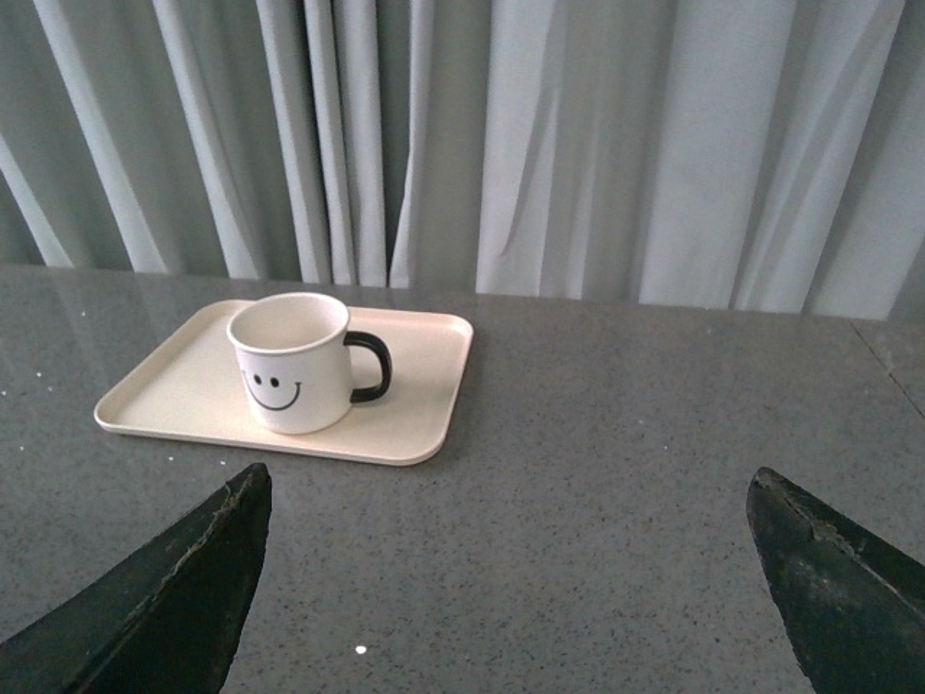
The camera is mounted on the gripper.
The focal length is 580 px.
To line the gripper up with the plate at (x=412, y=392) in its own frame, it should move 5.5 centimeters left and 22.5 centimeters down.
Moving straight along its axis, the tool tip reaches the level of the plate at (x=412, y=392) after 36.4 centimeters.
